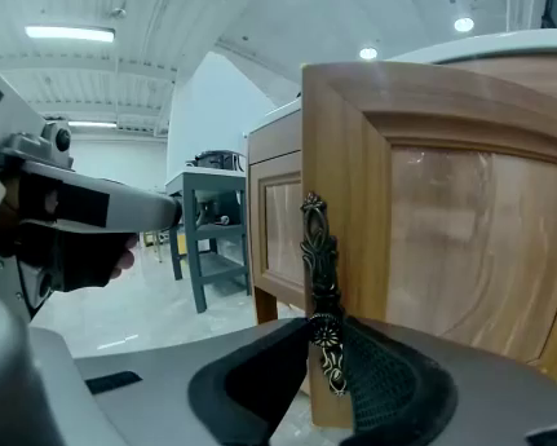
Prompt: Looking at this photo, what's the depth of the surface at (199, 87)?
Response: 3.13 m

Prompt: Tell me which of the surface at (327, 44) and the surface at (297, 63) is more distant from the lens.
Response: The surface at (297, 63)

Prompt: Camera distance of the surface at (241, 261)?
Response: 1.43 m

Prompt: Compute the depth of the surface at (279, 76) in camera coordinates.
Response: 6.89 m

